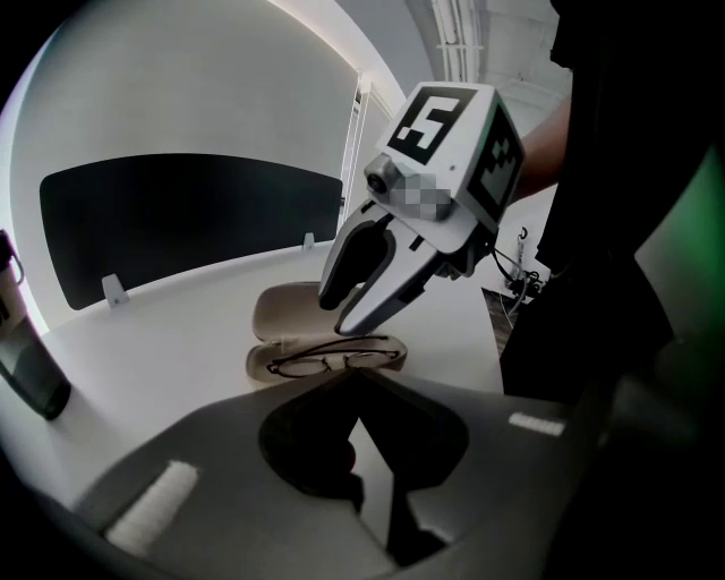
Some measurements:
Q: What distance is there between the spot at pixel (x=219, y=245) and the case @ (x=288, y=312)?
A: about 11 in
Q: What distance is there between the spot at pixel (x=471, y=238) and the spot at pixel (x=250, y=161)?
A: about 18 in
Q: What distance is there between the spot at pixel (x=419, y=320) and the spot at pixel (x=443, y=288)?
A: about 8 in
